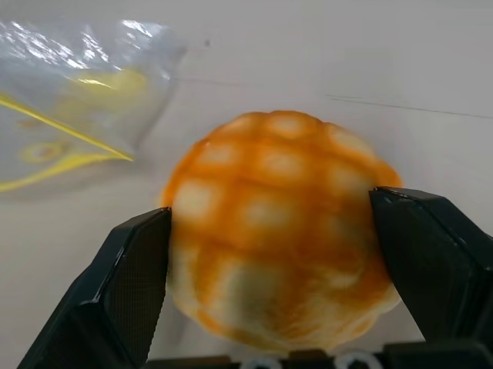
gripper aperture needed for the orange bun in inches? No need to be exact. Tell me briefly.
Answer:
About 2 inches, judging by the image.
